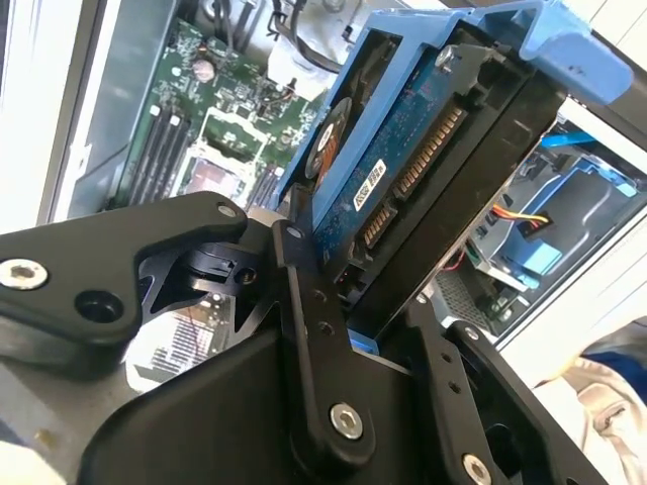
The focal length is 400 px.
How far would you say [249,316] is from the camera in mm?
105

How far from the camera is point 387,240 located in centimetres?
10.4

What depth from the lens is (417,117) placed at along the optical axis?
0.330 feet

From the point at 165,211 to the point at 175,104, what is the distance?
36.1 cm

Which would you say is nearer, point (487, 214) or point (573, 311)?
point (487, 214)

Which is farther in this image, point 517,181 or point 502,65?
point 517,181

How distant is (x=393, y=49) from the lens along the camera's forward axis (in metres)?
0.135

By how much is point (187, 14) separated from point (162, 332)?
42.1 cm

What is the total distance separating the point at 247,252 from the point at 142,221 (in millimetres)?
28

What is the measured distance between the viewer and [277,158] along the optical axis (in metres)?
0.439

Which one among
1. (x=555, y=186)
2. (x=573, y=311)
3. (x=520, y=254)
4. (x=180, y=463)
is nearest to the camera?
(x=180, y=463)

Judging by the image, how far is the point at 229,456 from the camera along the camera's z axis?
0.196 feet

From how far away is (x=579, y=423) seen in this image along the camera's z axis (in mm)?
799

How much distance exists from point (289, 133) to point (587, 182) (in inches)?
11.48

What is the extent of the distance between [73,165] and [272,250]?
258mm

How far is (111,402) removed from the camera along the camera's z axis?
0.062 m

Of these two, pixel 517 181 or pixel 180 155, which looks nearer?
pixel 517 181

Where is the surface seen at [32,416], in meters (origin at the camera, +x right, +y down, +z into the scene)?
(-0.043, 0.026, 0.059)

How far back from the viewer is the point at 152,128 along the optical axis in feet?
1.379

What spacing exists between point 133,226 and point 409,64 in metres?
0.083

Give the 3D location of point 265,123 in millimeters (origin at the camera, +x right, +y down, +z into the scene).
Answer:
(-59, -122, 421)

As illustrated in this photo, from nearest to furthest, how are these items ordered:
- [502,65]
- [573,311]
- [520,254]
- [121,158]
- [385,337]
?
[502,65]
[385,337]
[520,254]
[121,158]
[573,311]

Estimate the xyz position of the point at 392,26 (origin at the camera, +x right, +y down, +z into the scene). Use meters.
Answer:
(0.024, -0.073, 0.136)
